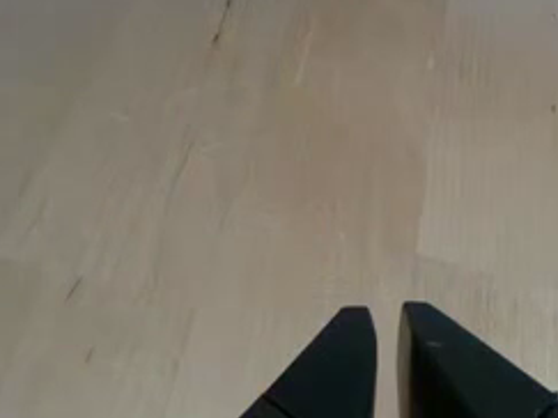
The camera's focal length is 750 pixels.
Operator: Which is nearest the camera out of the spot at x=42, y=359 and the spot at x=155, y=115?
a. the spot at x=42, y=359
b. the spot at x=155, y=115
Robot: a.
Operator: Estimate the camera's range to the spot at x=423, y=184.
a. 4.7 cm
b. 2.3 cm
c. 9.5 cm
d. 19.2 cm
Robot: d.
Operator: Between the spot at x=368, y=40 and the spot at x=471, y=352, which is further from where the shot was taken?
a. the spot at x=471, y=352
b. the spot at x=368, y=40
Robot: b.
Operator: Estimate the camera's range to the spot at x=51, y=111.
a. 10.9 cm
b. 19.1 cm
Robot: b.
